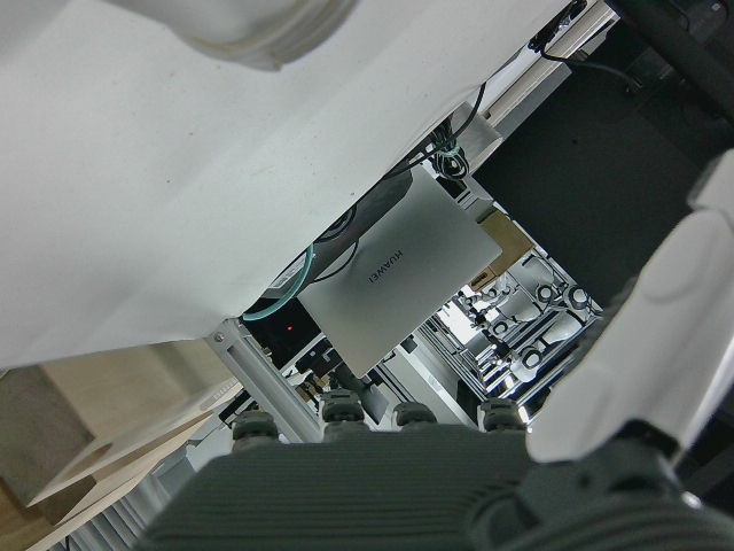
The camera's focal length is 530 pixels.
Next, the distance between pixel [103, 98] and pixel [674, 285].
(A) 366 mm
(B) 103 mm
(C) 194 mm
(C)
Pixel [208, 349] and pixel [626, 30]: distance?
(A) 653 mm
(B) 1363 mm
(A)
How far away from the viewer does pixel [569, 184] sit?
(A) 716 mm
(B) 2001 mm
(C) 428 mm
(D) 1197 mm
(A)
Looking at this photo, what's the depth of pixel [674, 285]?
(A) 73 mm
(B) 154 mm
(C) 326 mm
(A)
